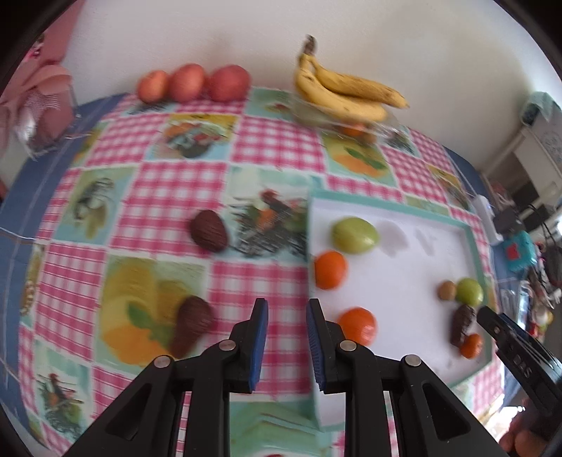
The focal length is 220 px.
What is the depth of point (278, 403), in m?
0.15
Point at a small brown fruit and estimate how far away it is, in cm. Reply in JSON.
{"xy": [448, 289], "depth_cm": 20.8}
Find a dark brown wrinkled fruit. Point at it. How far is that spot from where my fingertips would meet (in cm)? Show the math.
Where the fingertips would meet: pixel (284, 303), depth ~ 13.1 cm
Dark brown wrinkled fruit: pixel (207, 230), depth ~ 17.9 cm
Forward = object depth - fingertip depth = 17.9 - 13.1 = 4.8 cm
Right of the fingertips ~ -6.7 cm
Down from the fingertips ~ -4.9 cm
Total distance = sqrt(forward**2 + right**2 + down**2) = sqrt(4.8**2 + (-6.7)**2 + (-4.9)**2) = 9.6 cm
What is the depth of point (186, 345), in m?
0.14
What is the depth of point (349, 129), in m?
0.30
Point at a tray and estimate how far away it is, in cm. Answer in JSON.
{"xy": [424, 248], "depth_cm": 24.9}
